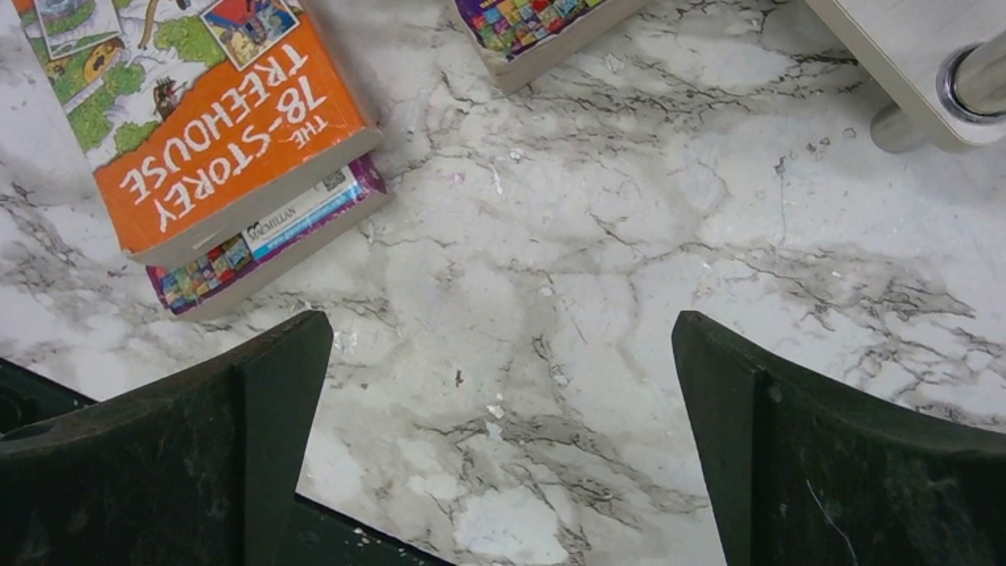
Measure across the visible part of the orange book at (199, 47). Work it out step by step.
Actual size ≈ 13.0 cm
Opposite edges: (64, 109), (299, 2)
Apparent size = √((299 − 64)² + (109 − 2)²) = 258 px
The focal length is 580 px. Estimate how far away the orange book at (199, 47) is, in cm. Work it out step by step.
Distance from the camera = focal length × actual size ÷ apparent size = 580 × 13.0 ÷ 258 = 29.2 cm
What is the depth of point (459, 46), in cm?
31.3
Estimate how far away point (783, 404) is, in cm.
8.8
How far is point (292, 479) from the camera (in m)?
0.124
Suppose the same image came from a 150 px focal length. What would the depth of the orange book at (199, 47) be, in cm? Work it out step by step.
Distance from the camera = focal length × actual size ÷ apparent size = 150 × 13.0 ÷ 258 = 7.6 cm
